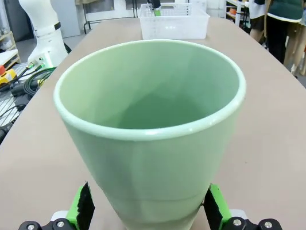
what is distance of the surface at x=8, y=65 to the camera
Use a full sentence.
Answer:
From where the picture was taken, the surface at x=8, y=65 is about 937 mm away.
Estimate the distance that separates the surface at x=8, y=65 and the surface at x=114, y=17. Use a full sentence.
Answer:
The distance from the surface at x=8, y=65 to the surface at x=114, y=17 is 3233 mm.
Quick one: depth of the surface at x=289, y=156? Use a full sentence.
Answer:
Seen from the camera, the surface at x=289, y=156 lies at a depth of 240 mm.
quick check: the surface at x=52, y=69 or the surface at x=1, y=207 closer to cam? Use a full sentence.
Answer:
Depth-wise, of the surface at x=52, y=69 and the surface at x=1, y=207, the nearer is the surface at x=1, y=207.
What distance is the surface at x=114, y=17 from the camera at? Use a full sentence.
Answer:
The surface at x=114, y=17 is at a depth of 3730 mm.
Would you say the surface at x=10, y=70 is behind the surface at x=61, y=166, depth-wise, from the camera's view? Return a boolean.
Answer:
true
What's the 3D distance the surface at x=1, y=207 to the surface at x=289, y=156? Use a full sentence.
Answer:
The vector from the surface at x=1, y=207 to the surface at x=289, y=156 has a length of 388 mm.
